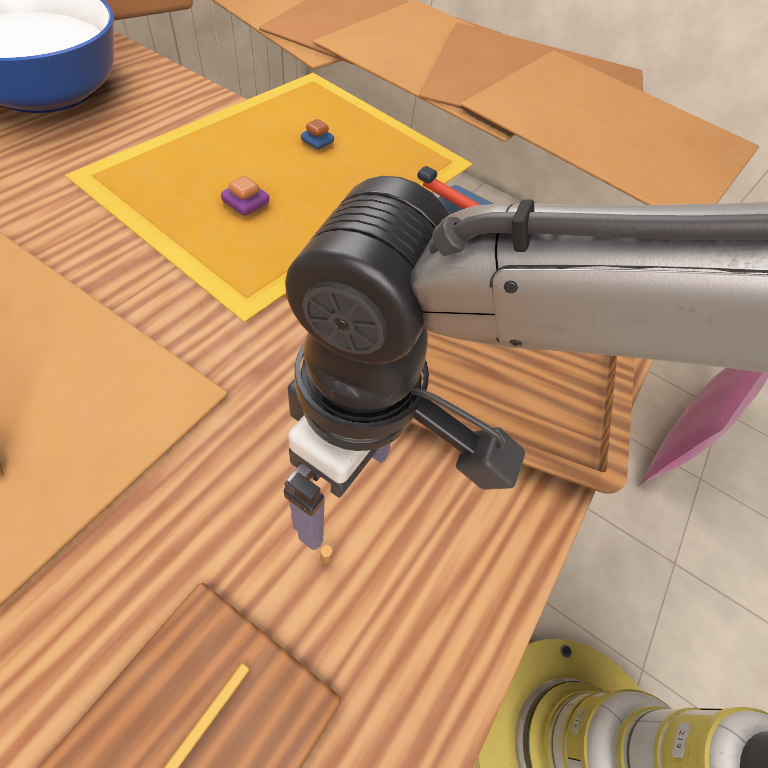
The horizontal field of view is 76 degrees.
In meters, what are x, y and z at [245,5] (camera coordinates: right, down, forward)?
(-0.341, -0.932, 1.202)

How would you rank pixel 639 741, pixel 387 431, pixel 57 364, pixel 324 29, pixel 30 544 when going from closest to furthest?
pixel 387 431 < pixel 30 544 < pixel 57 364 < pixel 639 741 < pixel 324 29

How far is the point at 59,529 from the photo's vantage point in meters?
0.51

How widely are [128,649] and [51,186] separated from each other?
0.73 m

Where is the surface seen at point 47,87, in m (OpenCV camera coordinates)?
(-0.569, -0.502, 0.826)

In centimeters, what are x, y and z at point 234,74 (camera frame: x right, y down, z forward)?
(-60.5, -125.2, 197.5)

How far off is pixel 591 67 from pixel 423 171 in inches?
28.57

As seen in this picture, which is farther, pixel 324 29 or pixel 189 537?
pixel 324 29

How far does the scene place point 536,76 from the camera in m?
1.10

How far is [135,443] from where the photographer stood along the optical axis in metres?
0.56

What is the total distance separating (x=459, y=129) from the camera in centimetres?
207.0

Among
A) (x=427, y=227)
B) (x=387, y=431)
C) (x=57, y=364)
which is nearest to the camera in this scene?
(x=427, y=227)

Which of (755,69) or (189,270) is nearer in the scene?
(189,270)

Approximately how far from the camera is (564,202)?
2023mm

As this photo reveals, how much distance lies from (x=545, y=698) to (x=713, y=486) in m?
0.86

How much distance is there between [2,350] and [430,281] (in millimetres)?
668

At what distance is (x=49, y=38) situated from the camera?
0.90 meters

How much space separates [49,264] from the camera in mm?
706

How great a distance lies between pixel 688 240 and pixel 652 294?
0.052 ft

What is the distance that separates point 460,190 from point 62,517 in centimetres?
74.4

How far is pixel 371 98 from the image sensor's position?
2210mm

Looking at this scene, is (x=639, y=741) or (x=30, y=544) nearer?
(x=30, y=544)

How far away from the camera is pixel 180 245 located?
74.8 cm
